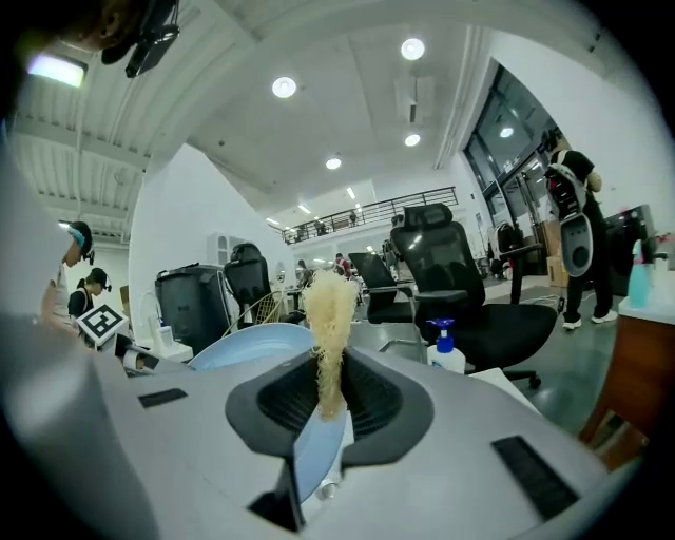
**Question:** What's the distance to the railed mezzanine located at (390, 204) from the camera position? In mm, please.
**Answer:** 5572 millimeters.

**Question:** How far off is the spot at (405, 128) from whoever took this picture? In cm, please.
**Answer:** 371.6 centimeters.

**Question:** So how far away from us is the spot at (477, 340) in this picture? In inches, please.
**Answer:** Depth: 16.2 inches.

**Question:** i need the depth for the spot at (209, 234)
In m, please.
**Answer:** It's roughly 2.326 meters from the lens.

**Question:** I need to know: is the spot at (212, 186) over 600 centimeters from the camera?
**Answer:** no

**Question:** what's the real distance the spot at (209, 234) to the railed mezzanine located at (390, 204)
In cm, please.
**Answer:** I get 566.7 centimeters.

